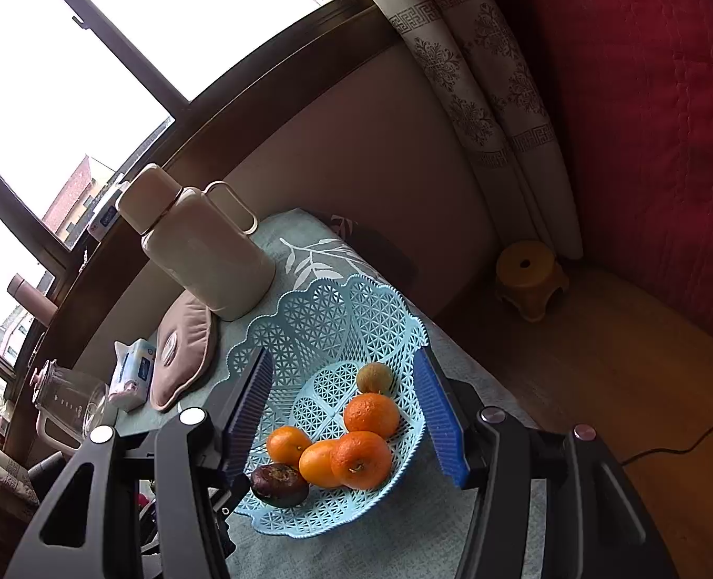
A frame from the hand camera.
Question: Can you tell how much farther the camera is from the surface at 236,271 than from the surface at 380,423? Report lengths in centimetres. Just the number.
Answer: 22.1

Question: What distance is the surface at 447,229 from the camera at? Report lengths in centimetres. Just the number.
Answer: 92.3

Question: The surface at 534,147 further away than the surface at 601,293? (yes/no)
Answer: No.

